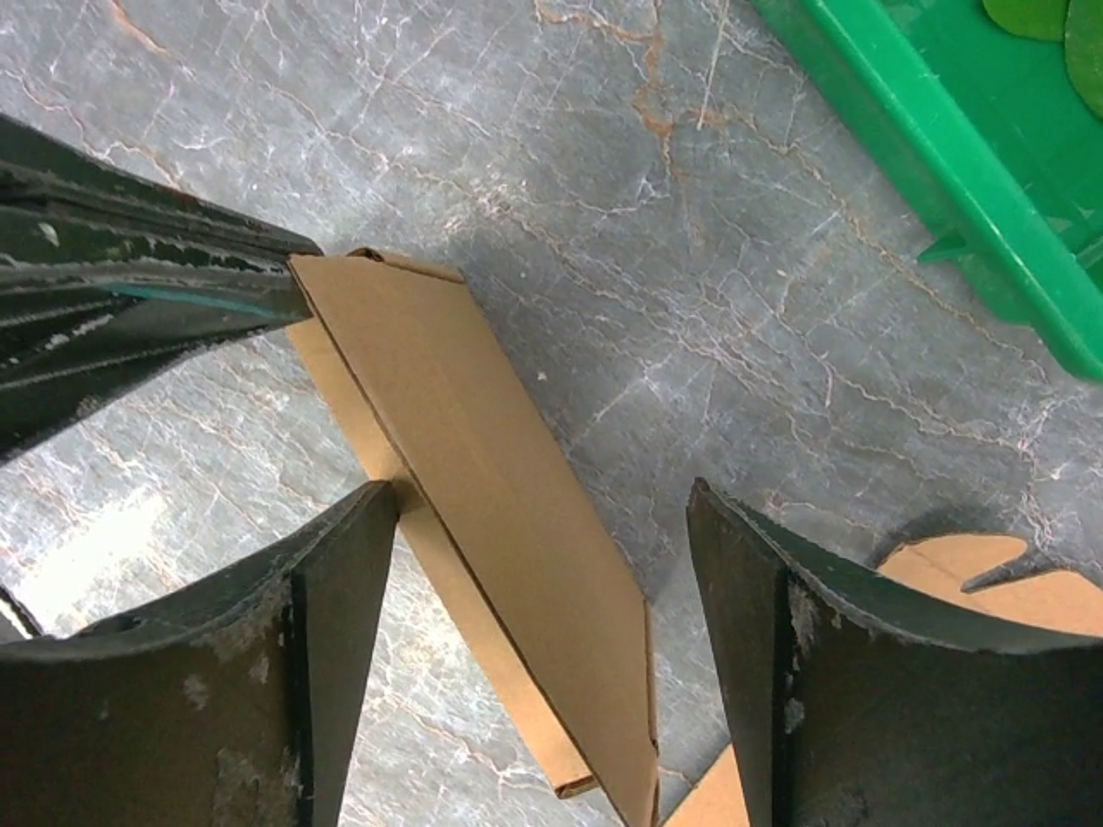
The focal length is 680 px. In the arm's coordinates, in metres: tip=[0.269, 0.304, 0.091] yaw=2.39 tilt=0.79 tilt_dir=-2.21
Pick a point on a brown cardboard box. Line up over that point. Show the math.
Brown cardboard box: at (529, 576)
Spot straight below the gripper: (563, 450)
Offset right in the picture ≈ -0.003 m
Offset up in the picture ≈ -0.020 m
Picture right, in the arm's axes = (cos(yaw), sin(yaw)) = (cos(2.39), sin(2.39)) = (-0.731, 0.683)
Picture up, in the arm's axes = (-sin(yaw), cos(yaw)) = (-0.683, -0.731)
Move = offset right * picture right + offset up * picture up = -0.003 * (-0.731, 0.683) + (-0.020) * (-0.683, -0.731) = (0.016, 0.013) m
New position = tip + move = (0.269, 0.304) + (0.016, 0.013) = (0.285, 0.317) m
Distance to move = sqrt(0.016^2 + 0.013^2) = 0.021 m
Lined up before the move (within 0.02 m)? 0.021 >= 0.02, so no
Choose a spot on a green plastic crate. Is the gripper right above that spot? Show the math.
Green plastic crate: at (962, 81)
Spot straight below the gripper: (563, 450)
Offset right in the picture ≈ 0.120 m
Offset up in the picture ≈ 0.111 m
Picture right, in the arm's axes = (cos(yaw), sin(yaw)) = (cos(2.39), sin(2.39)) = (-0.731, 0.683)
Picture up, in the arm's axes = (-sin(yaw), cos(yaw)) = (-0.683, -0.731)
Move = offset right * picture right + offset up * picture up = 0.120 * (-0.731, 0.683) + 0.111 * (-0.683, -0.731) = (-0.164, 0.001) m
New position = tip + move = (0.269, 0.304) + (-0.164, 0.001) = (0.105, 0.305) m
Distance to move = sqrt((-0.164)^2 + 0.001^2) = 0.164 m
Lined up (within 0.02 m)? 0.164 >= 0.02, so no
